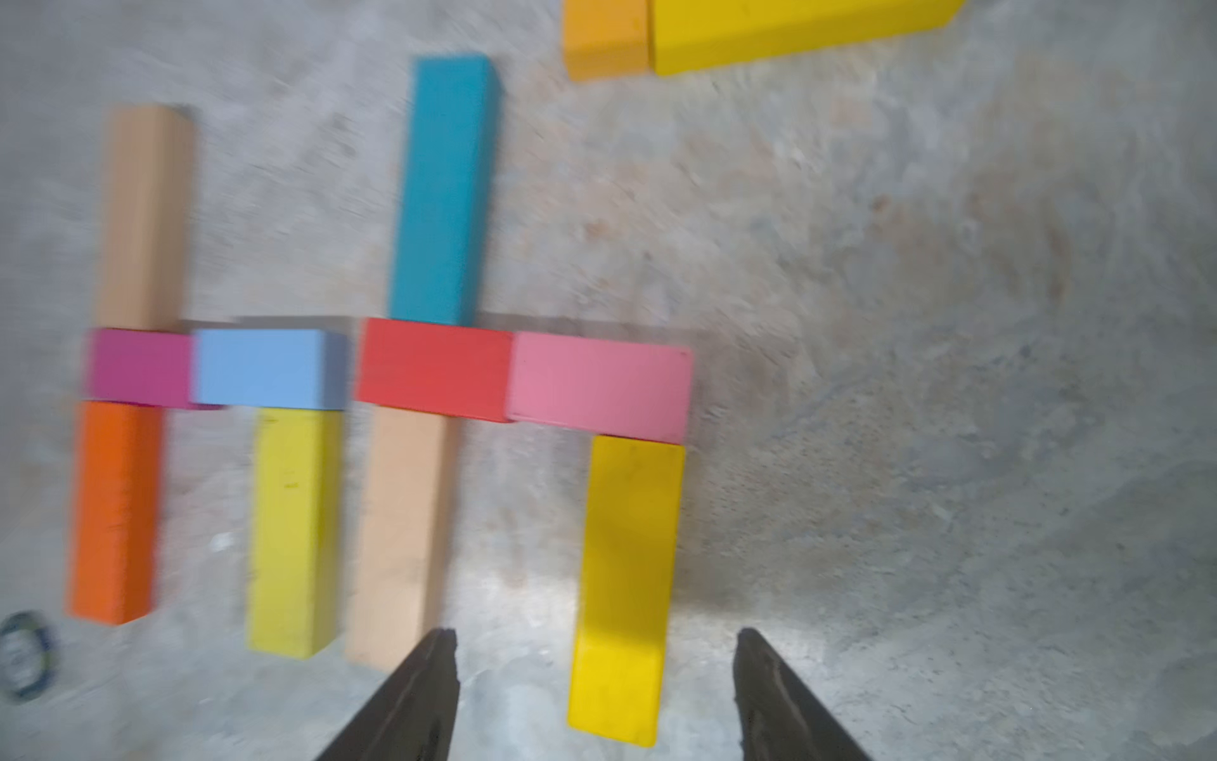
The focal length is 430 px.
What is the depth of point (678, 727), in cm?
14.8
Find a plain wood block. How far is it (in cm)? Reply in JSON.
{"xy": [412, 450], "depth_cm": 15.5}
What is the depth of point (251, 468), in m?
0.186
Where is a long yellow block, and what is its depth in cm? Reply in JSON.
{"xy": [707, 33], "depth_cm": 13.6}
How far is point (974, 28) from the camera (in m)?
0.132
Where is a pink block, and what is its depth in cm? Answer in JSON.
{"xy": [602, 387], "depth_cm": 14.0}
